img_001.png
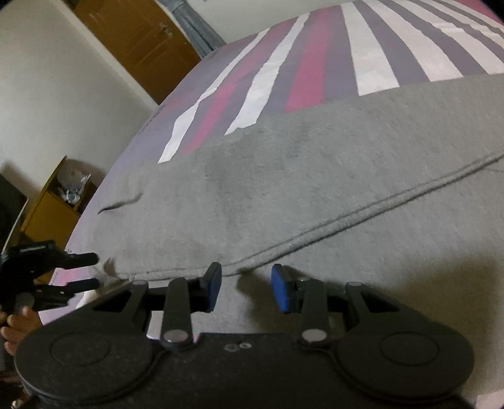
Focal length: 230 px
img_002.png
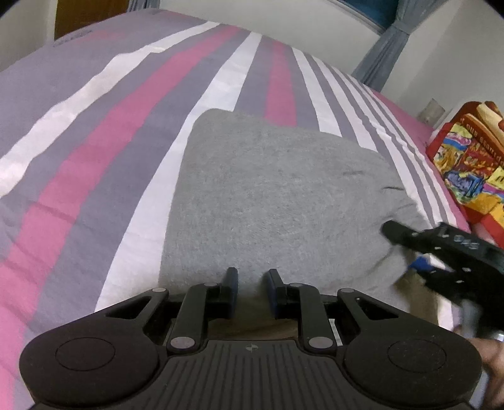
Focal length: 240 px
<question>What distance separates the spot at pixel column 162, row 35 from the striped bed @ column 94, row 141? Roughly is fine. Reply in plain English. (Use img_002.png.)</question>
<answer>Straight-line distance, the spot at pixel column 162, row 35 to the striped bed @ column 94, row 141: 490 mm.</answer>
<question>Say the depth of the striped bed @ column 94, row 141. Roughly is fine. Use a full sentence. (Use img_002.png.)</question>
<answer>The striped bed @ column 94, row 141 is at a depth of 198 mm.</answer>
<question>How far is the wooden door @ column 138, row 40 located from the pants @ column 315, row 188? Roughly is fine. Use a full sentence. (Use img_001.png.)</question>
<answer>In the real scene, the wooden door @ column 138, row 40 and the pants @ column 315, row 188 are separated by 2463 mm, point to point.</answer>
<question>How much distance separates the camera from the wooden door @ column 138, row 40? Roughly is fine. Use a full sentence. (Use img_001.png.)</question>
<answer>Measured from the camera, the wooden door @ column 138, row 40 is 1623 mm away.</answer>
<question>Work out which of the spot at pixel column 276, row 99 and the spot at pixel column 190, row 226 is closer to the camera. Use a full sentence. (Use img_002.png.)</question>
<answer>Between the spot at pixel column 276, row 99 and the spot at pixel column 190, row 226, the one closer to the camera is the spot at pixel column 190, row 226.</answer>
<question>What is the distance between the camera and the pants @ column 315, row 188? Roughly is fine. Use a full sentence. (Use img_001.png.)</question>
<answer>The range from the camera to the pants @ column 315, row 188 is 193 mm.</answer>
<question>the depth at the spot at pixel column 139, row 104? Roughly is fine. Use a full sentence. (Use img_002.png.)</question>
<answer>The estimated depth of the spot at pixel column 139, row 104 from the camera is 255 mm.</answer>
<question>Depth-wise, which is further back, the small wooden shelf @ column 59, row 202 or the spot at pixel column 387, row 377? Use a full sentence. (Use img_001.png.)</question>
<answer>Checking the small wooden shelf @ column 59, row 202 against the spot at pixel column 387, row 377, the farther from the camera turns out to be the small wooden shelf @ column 59, row 202.</answer>
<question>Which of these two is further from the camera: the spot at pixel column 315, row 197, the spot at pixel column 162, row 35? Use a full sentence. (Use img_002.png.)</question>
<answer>For the spot at pixel column 315, row 197 versus the spot at pixel column 162, row 35, the deeper object is the spot at pixel column 162, row 35.</answer>
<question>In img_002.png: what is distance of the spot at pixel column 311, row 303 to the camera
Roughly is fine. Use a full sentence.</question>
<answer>The estimated depth of the spot at pixel column 311, row 303 from the camera is 84 mm.</answer>
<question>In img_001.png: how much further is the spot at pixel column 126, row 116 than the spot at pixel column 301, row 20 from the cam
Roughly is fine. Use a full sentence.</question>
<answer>The depth offset of the spot at pixel column 126, row 116 relative to the spot at pixel column 301, row 20 is 1410 mm.</answer>
